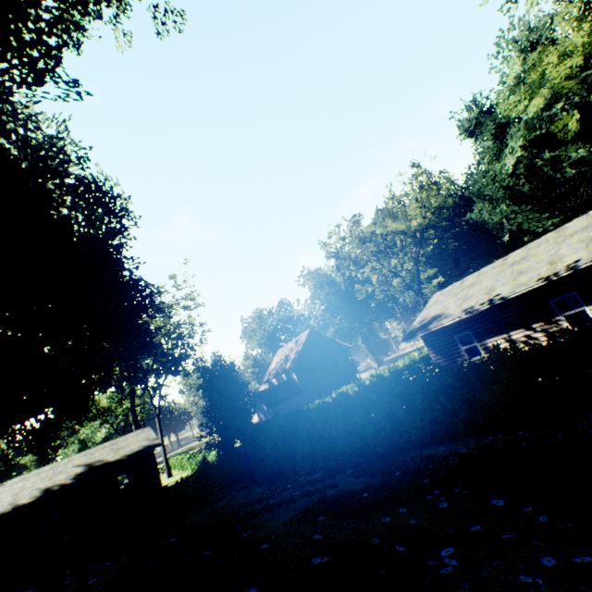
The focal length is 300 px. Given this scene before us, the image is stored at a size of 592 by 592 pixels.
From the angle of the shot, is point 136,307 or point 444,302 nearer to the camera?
point 444,302

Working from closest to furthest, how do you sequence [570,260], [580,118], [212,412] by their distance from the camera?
[570,260] → [212,412] → [580,118]

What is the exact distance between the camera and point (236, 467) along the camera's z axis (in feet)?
70.3

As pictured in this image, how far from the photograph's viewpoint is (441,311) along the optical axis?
1864 centimetres

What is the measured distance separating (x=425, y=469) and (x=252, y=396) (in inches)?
646

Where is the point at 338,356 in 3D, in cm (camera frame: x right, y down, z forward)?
(652, 938, 4584)

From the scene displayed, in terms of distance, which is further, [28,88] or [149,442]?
[149,442]

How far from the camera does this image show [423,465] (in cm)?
491

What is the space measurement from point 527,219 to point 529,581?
64379mm

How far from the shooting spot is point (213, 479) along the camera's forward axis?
20.7 metres

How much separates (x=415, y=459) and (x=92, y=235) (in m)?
20.7

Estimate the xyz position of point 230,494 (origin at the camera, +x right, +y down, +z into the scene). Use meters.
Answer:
(-4.15, 12.63, 18.84)

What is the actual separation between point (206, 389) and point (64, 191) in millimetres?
15207

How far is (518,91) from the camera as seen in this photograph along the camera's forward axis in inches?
1719

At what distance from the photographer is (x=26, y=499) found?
21656 mm

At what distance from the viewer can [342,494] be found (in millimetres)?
4215

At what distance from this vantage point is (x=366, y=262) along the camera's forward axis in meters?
39.6

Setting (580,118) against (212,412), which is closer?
(212,412)

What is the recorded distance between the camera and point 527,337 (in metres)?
14.7

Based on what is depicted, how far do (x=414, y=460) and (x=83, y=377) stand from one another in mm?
29901

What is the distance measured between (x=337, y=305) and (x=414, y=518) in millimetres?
76304

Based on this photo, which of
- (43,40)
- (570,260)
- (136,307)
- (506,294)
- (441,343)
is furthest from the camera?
(136,307)

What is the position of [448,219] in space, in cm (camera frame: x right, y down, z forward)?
(3136, -1573, 6100)
